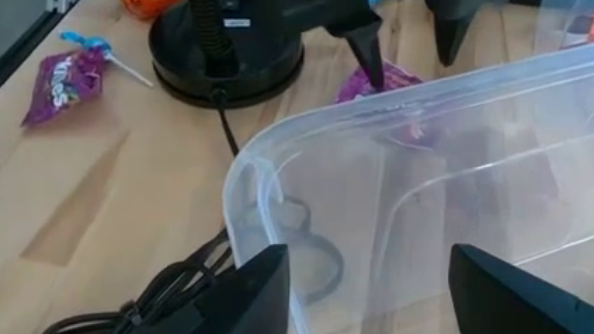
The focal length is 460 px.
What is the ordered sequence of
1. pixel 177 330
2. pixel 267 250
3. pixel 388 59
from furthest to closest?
pixel 388 59, pixel 267 250, pixel 177 330

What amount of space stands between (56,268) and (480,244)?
26.2 centimetres

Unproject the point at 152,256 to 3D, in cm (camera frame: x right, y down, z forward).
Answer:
(-8.8, 5.5, 28.5)

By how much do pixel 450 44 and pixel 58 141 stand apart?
0.288 m

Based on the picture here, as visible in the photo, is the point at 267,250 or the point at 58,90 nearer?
the point at 267,250

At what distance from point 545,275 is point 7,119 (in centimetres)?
39.7

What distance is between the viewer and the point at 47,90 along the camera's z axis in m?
0.365

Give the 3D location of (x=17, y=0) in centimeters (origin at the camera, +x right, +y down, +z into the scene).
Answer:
(-114.9, -68.6, 199.1)

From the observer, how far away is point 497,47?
0.406m

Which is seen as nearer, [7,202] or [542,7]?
[7,202]

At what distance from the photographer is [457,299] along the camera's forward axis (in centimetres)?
9.7

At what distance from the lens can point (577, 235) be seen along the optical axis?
282 millimetres

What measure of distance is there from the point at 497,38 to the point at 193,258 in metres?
0.335

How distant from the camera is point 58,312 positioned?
0.870 ft

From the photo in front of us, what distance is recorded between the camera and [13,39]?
0.426 m

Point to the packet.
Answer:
[388, 77]

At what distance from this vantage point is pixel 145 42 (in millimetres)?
419

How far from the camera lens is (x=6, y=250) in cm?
29.1
